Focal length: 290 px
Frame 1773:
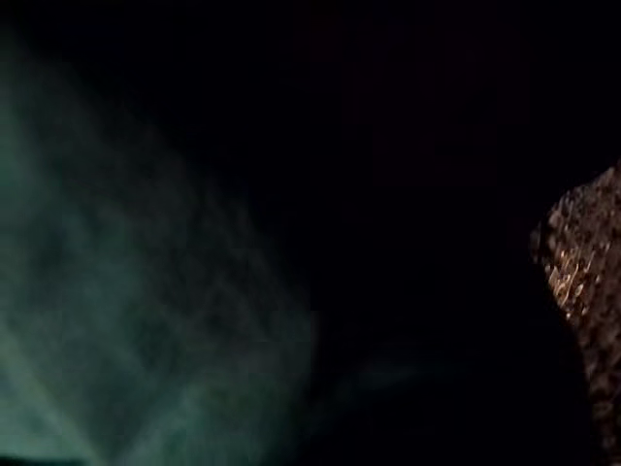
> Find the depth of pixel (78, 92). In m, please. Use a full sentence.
From the viewpoint of this photo, pixel (78, 92) is 0.05 metres away.
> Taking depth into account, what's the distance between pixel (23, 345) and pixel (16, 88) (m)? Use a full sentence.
The actual distance between pixel (23, 345) and pixel (16, 88) is close to 0.06 metres.
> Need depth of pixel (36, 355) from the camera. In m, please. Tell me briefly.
Looking through the camera, pixel (36, 355) is about 0.07 metres away.
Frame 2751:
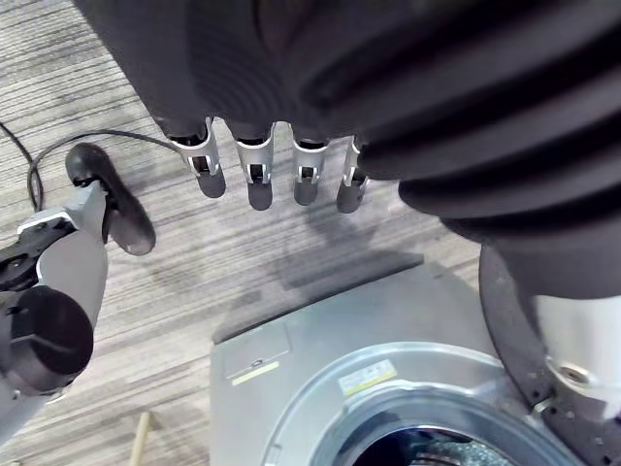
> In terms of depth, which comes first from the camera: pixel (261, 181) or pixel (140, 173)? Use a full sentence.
Looking at pixel (261, 181) and pixel (140, 173), what sits nearer the lens is pixel (261, 181).
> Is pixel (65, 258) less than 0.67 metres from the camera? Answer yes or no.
Yes.
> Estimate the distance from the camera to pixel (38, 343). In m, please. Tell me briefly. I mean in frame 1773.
From the lens, pixel (38, 343) is about 0.07 metres away.
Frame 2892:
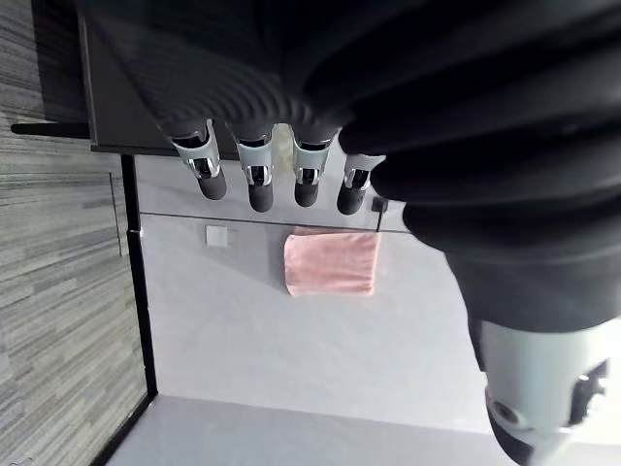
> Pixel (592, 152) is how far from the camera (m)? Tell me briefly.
In camera coordinates, pixel (592, 152) has a depth of 0.06 metres.
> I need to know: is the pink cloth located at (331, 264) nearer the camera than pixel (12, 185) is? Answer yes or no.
No.
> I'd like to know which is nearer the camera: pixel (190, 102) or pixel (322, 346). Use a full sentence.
Out of pixel (190, 102) and pixel (322, 346), closest to the camera is pixel (190, 102).
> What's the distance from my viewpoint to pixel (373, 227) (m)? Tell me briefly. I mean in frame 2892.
The distance from the camera to pixel (373, 227) is 1.14 metres.
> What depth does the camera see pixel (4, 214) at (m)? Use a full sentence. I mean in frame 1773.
From where the picture was taken, pixel (4, 214) is about 0.07 metres away.
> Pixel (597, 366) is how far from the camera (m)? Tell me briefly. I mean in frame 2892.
Pixel (597, 366) lies at roughly 0.13 metres from the camera.
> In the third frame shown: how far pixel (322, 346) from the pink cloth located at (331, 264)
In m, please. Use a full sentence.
Measured in 3D, the distance from pixel (322, 346) to the pink cloth located at (331, 264) is 0.38 metres.
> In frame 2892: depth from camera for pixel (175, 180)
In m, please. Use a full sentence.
As far as I can tell, pixel (175, 180) is 1.14 metres from the camera.
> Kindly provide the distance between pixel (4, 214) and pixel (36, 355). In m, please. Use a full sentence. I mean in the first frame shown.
The real-world distance between pixel (4, 214) and pixel (36, 355) is approximately 0.04 metres.
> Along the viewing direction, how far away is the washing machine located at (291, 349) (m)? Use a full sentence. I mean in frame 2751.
The washing machine located at (291, 349) sits 0.55 metres from the camera.
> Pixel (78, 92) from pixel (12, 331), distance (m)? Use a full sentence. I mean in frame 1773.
In the real scene, pixel (78, 92) and pixel (12, 331) are separated by 0.06 metres, point to point.
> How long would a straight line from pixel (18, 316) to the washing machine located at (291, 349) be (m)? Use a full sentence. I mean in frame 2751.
Going straight from pixel (18, 316) to the washing machine located at (291, 349) covers 0.41 metres.
